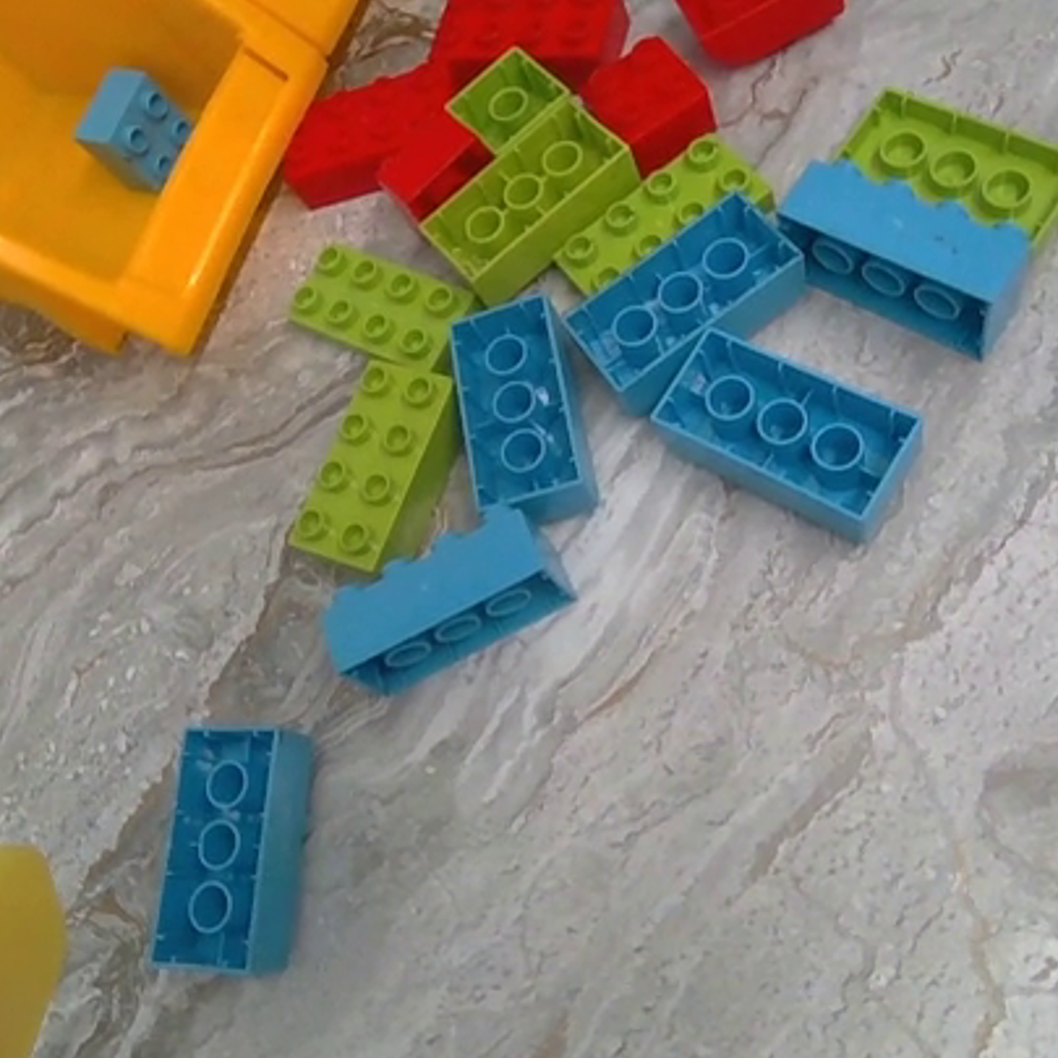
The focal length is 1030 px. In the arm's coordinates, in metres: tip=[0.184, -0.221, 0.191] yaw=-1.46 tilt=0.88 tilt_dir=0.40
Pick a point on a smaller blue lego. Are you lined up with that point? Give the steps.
Smaller blue lego: at (521, 403)
Where the gripper would land if lowered vertically: (798, 927)
Gap right in the picture ≈ -0.066 m
Gap up in the picture ≈ 0.144 m
Picture right, in the arm's axes = (cos(yaw), sin(yaw)) = (cos(-1.46), sin(-1.46)) = (0.111, -0.994)
Picture up, in the arm's axes = (-sin(yaw), cos(yaw)) = (0.994, 0.111)
Move = gap right × picture right + gap up × picture up = -0.066 × (0.111, -0.994) + 0.144 × (0.994, 0.111) = (0.136, 0.082) m
New position = tip + move = (0.184, -0.221) + (0.136, 0.082) = (0.320, -0.139) m
Length of the move = √(0.136² + 0.082²) = 0.159 m
Lined up (within 0.02 m)? 0.159 ≥ 0.02, so no
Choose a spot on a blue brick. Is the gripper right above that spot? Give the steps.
Blue brick: at (231, 892)
Where the gripper would land if lowered vertically: (798, 927)
Gap right in the picture ≈ -0.144 m
Gap up in the picture ≈ 0.008 m
Picture right, in the arm's axes = (cos(yaw), sin(yaw)) = (cos(-1.46), sin(-1.46)) = (0.111, -0.994)
Picture up, in the arm's axes = (-sin(yaw), cos(yaw)) = (0.994, 0.111)
Move = gap right × picture right + gap up × picture up = -0.144 × (0.111, -0.994) + 0.008 × (0.994, 0.111) = (-0.008, 0.144) m
New position = tip + move = (0.184, -0.221) + (-0.008, 0.144) = (0.176, -0.077) m
Length of the move = √((-0.008)² + 0.144²) = 0.144 m
Lined up (within 0.02 m)? 0.144 ≥ 0.02, so no
